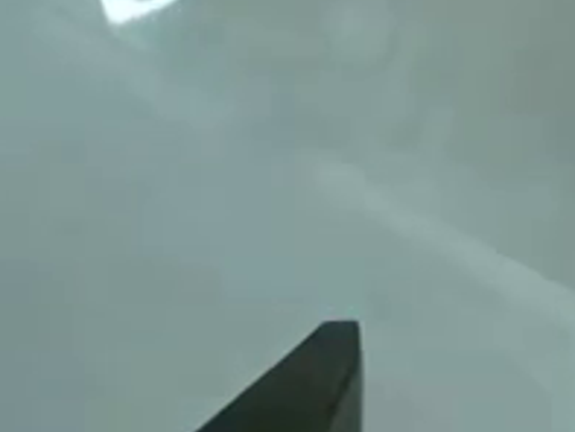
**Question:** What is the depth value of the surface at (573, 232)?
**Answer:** 7.3 in

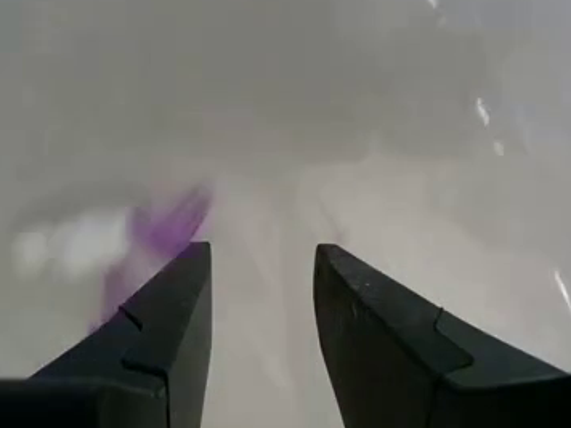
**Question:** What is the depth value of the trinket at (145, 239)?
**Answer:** 5.9 in

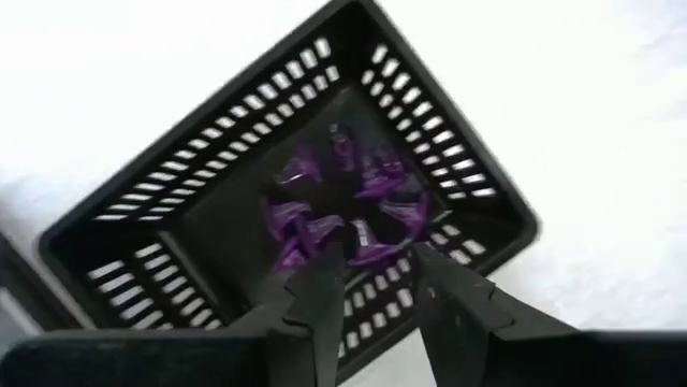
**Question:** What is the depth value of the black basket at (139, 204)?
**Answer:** 5.8 in

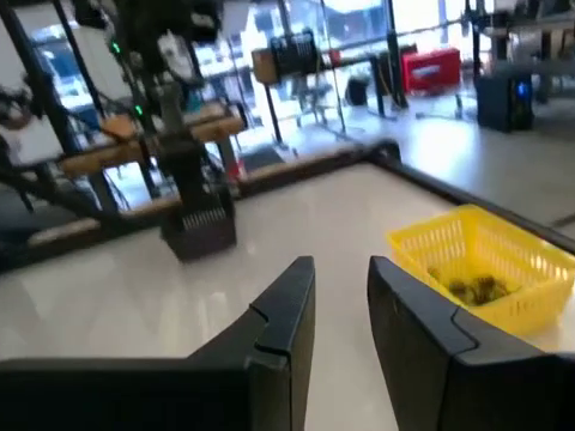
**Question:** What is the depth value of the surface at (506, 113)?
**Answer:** 120.7 in

